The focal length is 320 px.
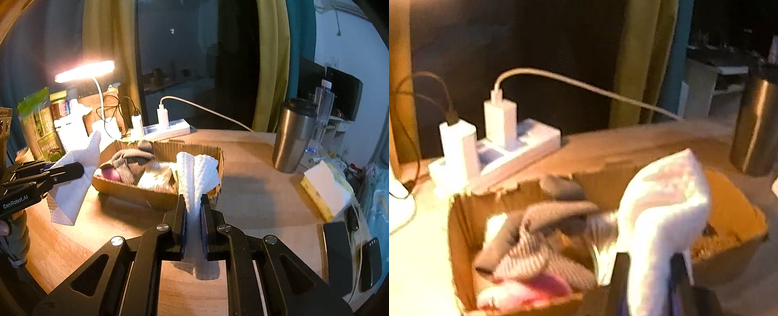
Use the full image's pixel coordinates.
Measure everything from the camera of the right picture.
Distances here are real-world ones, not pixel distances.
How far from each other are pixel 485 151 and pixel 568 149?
129 mm

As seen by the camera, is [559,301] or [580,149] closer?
[559,301]

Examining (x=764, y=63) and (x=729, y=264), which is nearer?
(x=729, y=264)

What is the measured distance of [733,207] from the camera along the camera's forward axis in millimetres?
290

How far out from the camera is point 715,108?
1.271m

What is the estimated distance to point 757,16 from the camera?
1477 millimetres

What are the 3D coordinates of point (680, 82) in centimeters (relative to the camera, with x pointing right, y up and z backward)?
(35.4, 28.5, -112.3)

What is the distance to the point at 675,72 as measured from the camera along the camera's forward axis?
1.076 meters

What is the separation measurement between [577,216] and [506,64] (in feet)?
2.425

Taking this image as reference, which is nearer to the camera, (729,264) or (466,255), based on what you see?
(729,264)

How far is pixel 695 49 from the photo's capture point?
131.7 centimetres

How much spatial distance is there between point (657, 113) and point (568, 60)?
0.366 metres

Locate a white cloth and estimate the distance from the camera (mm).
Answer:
(665, 213), 119 mm

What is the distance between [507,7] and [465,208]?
2.415 ft

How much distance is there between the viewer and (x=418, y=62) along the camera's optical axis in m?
0.700

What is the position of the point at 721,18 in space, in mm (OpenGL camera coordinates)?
(728, 799, -1527)

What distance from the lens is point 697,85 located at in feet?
3.929

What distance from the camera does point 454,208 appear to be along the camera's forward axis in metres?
0.259
